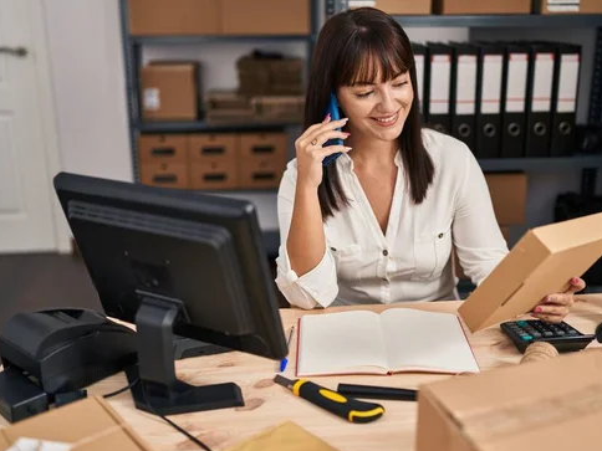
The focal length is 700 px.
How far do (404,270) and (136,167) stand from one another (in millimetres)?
1655

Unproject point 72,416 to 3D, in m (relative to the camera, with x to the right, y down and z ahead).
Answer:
(-0.30, 0.25, 0.93)

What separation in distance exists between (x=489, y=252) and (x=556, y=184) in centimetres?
168

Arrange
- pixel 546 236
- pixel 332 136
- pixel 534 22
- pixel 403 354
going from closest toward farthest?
pixel 546 236, pixel 403 354, pixel 332 136, pixel 534 22

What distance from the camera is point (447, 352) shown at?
1.17 metres

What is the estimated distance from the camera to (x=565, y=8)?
2442mm

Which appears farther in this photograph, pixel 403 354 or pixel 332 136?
pixel 332 136

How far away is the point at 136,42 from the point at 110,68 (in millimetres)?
561

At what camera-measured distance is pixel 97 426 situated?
36.0 inches

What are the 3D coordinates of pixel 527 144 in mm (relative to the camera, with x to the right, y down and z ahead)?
(854, -304, 2603)

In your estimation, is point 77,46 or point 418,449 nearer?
point 418,449

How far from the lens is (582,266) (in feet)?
3.69

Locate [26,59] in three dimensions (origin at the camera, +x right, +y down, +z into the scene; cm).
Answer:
(-132, -80, 341)

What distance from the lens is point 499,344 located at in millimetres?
1214

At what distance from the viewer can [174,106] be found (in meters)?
2.89

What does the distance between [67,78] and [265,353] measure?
107 inches

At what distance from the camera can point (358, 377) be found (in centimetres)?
113

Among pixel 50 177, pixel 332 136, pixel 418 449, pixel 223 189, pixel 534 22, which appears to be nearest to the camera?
pixel 418 449

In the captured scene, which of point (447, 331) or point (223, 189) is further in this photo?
point (223, 189)

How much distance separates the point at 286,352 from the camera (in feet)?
3.33

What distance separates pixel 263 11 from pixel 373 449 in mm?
2152

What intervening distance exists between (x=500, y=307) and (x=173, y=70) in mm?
2083

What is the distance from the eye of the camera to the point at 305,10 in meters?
2.76
